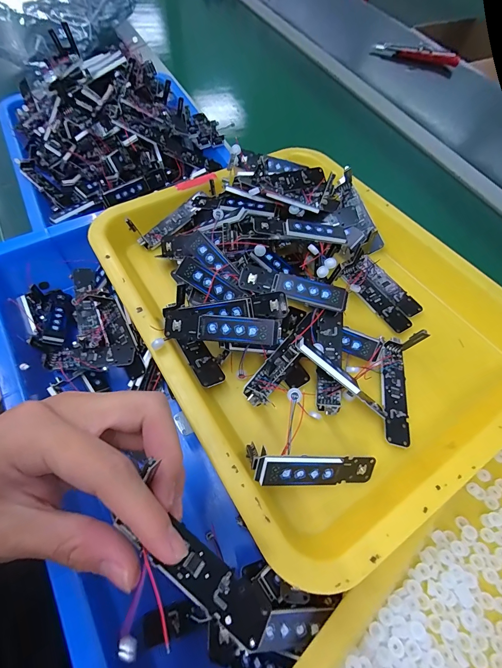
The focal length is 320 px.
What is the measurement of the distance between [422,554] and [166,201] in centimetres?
35.1

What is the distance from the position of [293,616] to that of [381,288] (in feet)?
0.812

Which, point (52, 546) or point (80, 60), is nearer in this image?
point (52, 546)

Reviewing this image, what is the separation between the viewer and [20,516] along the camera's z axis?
13.0 cm

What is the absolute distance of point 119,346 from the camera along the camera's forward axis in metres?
0.286

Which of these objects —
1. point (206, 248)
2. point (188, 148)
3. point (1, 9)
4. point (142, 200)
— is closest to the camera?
point (206, 248)

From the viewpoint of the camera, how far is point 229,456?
0.186 m

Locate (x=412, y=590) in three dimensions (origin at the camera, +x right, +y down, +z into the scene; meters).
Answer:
(0.102, 0.163, 0.203)

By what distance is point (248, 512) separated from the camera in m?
0.173

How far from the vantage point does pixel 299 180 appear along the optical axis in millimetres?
314

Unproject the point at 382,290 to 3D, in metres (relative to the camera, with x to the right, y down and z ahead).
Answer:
(0.117, -0.039, 0.285)

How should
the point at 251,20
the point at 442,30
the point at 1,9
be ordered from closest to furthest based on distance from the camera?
the point at 1,9
the point at 251,20
the point at 442,30

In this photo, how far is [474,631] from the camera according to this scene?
0.191m

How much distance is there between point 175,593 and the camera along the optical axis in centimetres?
23.4

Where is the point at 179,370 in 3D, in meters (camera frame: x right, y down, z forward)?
(-0.048, 0.025, 0.215)

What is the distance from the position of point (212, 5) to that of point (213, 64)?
1.073ft

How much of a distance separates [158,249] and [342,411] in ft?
0.730

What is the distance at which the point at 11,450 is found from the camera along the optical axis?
12.6 centimetres

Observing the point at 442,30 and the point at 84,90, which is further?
the point at 442,30

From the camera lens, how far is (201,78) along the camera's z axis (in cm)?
152.3

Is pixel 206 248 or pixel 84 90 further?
pixel 84 90

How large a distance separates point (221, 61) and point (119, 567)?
5.898 feet

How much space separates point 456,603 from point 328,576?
0.107 metres
